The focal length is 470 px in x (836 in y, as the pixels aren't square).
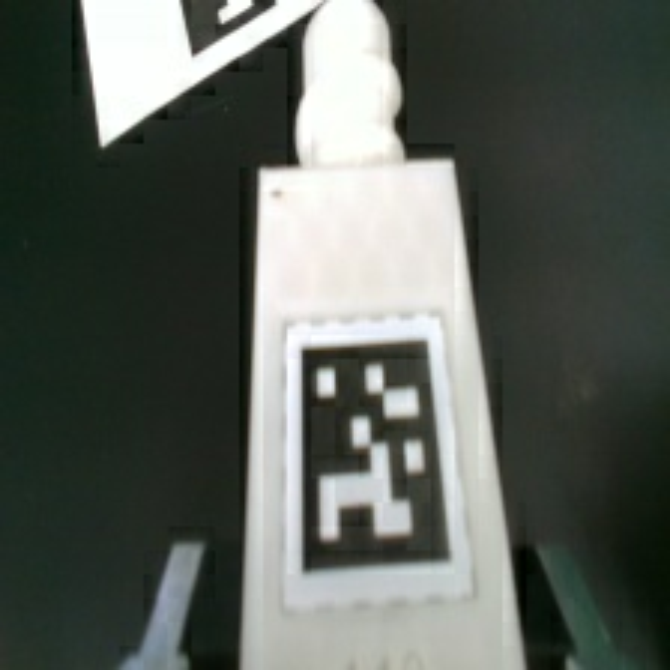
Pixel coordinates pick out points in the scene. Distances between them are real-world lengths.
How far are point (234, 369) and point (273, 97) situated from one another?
8.6 cm

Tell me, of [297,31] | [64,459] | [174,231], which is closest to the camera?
[64,459]

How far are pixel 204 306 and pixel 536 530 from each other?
14.6cm

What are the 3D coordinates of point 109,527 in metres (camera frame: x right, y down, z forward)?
(-0.092, 0.044, 0.189)

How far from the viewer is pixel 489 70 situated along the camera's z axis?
233 mm

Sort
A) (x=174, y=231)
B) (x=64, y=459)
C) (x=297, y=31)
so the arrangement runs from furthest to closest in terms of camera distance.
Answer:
(x=297, y=31) > (x=174, y=231) > (x=64, y=459)

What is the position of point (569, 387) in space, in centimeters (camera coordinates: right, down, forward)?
(9.1, 1.3, 18.9)

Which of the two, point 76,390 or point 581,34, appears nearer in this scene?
point 76,390

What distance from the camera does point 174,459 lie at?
0.637ft

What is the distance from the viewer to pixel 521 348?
0.194 m

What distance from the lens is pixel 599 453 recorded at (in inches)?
7.13

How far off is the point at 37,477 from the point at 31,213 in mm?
80

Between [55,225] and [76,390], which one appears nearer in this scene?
[76,390]

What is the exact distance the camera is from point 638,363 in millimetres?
189

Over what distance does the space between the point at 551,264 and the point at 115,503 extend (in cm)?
19.0

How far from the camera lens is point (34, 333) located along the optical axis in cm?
21.5

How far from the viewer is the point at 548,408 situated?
0.614 ft

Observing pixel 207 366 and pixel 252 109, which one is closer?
pixel 207 366

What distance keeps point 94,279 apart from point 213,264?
0.185ft

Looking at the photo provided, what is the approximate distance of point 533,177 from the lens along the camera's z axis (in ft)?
0.706

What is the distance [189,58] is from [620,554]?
235mm

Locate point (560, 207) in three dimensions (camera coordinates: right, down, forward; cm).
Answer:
(9.8, -3.0, 21.0)

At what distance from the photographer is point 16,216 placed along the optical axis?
9.20 inches
